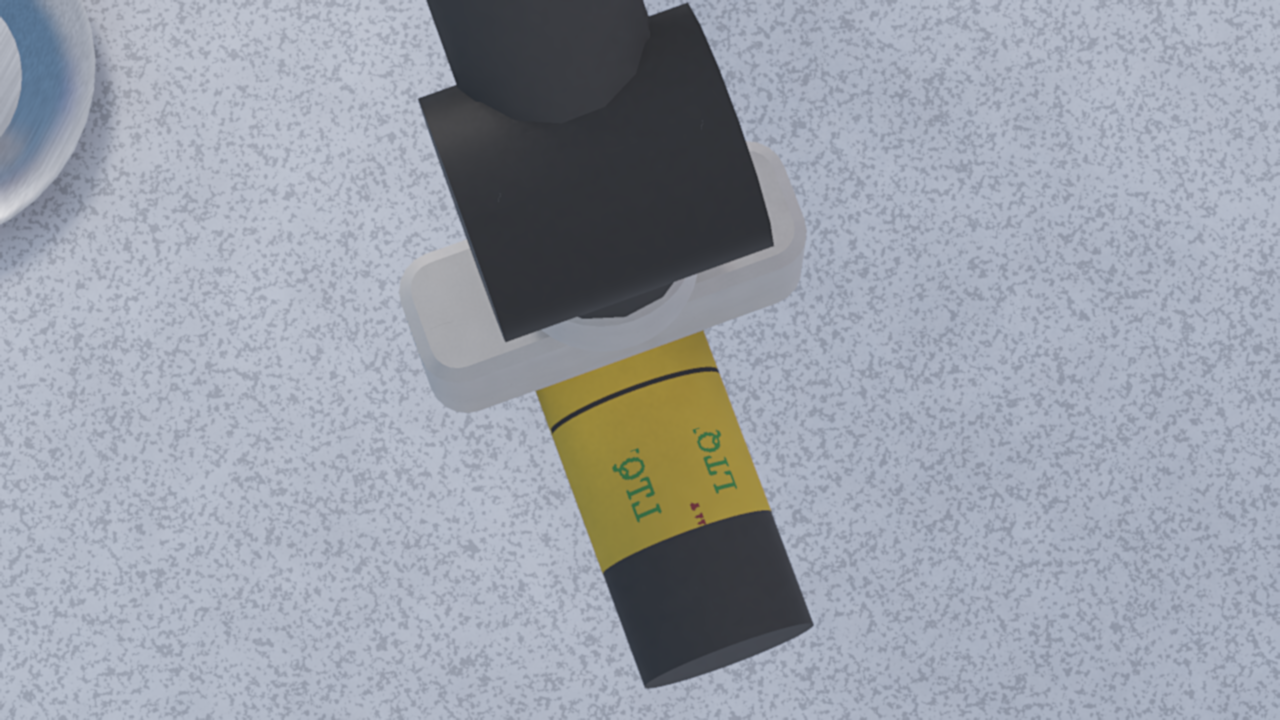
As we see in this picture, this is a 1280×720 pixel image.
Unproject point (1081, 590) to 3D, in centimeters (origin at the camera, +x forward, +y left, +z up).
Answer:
(170.5, -18.4, -9.6)

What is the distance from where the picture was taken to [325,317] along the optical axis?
5.666 feet

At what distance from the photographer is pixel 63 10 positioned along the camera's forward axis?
5.685 ft

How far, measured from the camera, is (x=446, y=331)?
1.25 metres

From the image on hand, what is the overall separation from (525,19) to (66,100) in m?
0.66

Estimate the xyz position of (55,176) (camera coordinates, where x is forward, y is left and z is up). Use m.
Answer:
(1.718, 0.245, 0.077)

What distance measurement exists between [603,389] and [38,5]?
0.49 m

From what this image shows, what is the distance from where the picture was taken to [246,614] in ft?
5.60

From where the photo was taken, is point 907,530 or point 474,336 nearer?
point 474,336

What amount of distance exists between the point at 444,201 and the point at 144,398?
0.15 m

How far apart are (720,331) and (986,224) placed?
4.77 inches

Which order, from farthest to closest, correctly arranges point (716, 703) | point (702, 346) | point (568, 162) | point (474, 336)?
point (716, 703) > point (702, 346) > point (474, 336) > point (568, 162)

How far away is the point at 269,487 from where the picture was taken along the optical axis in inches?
67.55

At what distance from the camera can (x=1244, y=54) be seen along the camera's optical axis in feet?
5.71

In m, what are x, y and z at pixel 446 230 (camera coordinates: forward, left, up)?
(1.732, 0.082, 0.055)

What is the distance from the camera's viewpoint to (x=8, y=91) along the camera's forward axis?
1.74m

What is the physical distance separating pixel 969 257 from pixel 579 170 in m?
0.64

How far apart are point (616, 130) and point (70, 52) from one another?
0.67 m

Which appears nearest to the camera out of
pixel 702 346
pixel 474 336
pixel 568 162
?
pixel 568 162

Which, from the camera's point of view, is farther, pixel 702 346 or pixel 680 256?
pixel 702 346

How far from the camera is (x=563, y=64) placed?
1.10 meters

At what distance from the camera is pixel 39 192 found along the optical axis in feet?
5.63

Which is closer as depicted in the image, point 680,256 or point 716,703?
point 680,256
